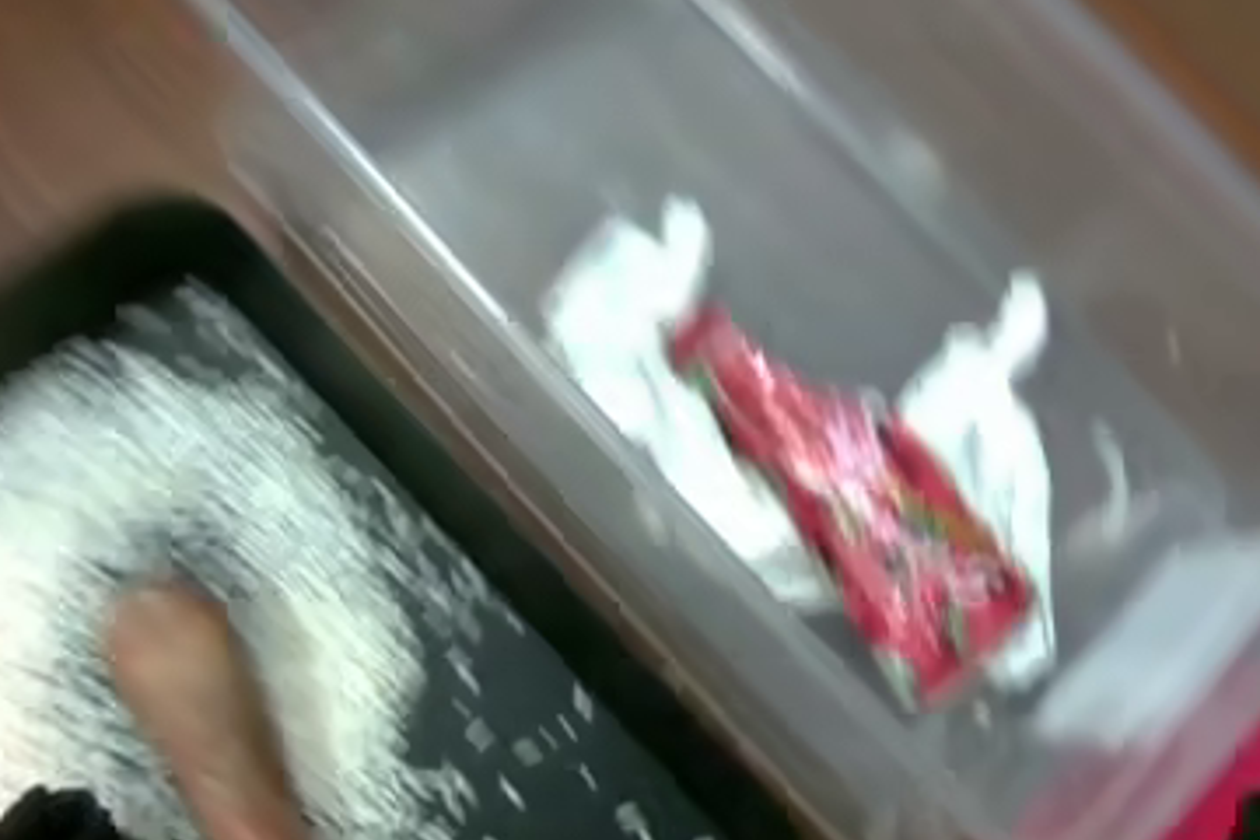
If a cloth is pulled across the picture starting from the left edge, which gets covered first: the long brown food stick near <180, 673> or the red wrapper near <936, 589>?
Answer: the long brown food stick
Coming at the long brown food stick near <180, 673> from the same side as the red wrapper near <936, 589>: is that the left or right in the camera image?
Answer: right
